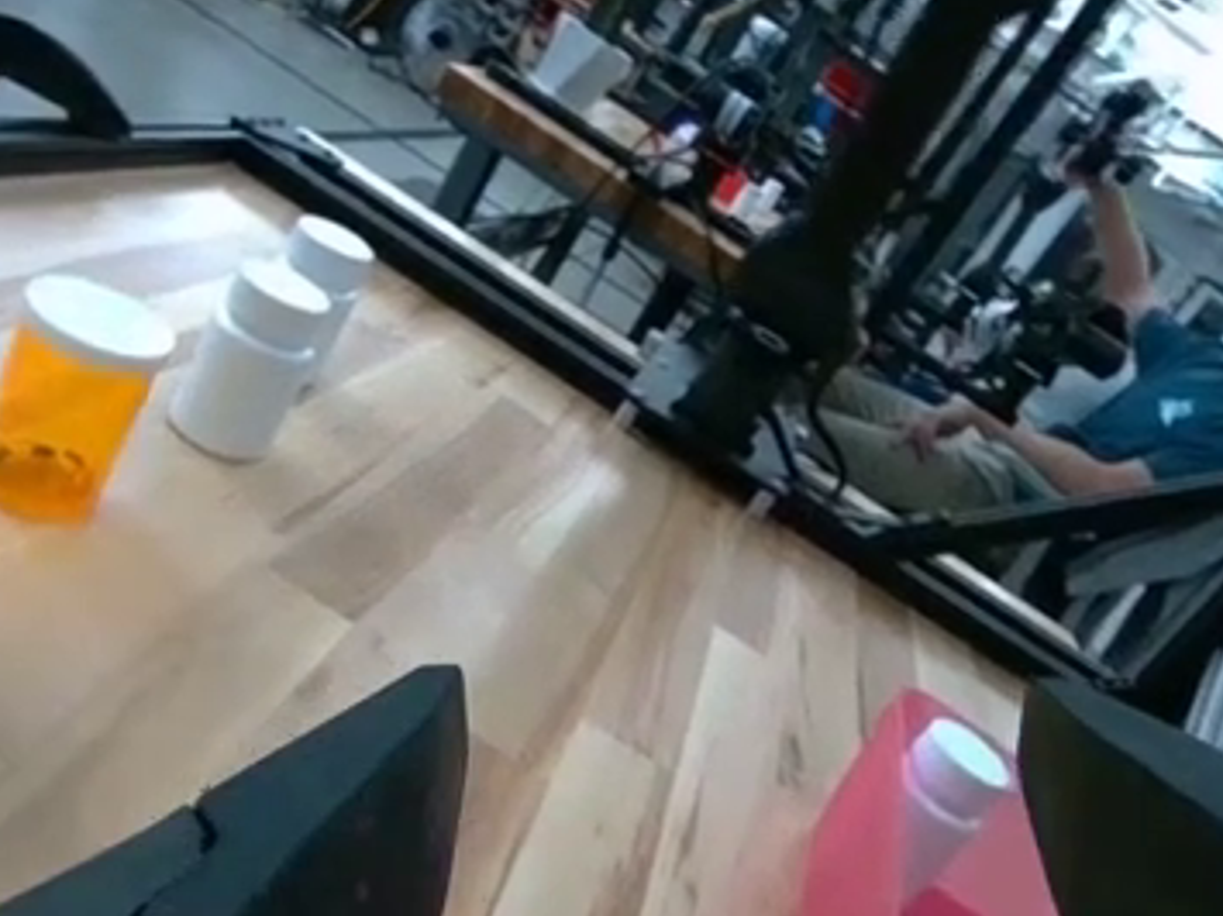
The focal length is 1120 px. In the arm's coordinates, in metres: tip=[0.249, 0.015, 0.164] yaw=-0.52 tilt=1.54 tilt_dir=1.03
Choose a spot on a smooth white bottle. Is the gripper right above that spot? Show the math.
Smooth white bottle: at (962, 776)
Going straight down, the gripper lands: below the image
Gap right in the image: about 0.178 m
Gap up in the image: about 0.253 m
Image right, in the arm's axes = (cos(yaw), sin(yaw)) = (cos(-0.52), sin(-0.52)) = (0.868, -0.497)
Image up, in the arm's axes = (-sin(yaw), cos(yaw)) = (0.497, 0.868)
Move = gap right * image right + gap up * image up = 0.178 * (0.868, -0.497) + 0.253 * (0.497, 0.868) = (0.280, 0.131) m
Target = tip + move = (0.249, 0.015) + (0.280, 0.131) = (0.529, 0.146) m
Distance to move = sqrt(0.280^2 + 0.131^2) = 0.309 m
Lined up (within 0.02 m)? 0.309 >= 0.02, so no
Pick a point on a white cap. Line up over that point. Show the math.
White cap: at (94, 321)
Going straight down, the gripper lands: below the image
Gap right in the image: about -0.151 m
Gap up in the image: about 0.238 m
Image right, in the arm's axes = (cos(yaw), sin(yaw)) = (cos(-0.52), sin(-0.52)) = (0.868, -0.497)
Image up, in the arm's axes = (-sin(yaw), cos(yaw)) = (0.497, 0.868)
Move = gap right * image right + gap up * image up = -0.151 * (0.868, -0.497) + 0.238 * (0.497, 0.868) = (-0.013, 0.282) m
Target = tip + move = (0.249, 0.015) + (-0.013, 0.282) = (0.236, 0.297) m
Distance to move = sqrt((-0.013)^2 + 0.282^2) = 0.282 m
Lined up already (within 0.02 m)? 0.282 >= 0.02, so no
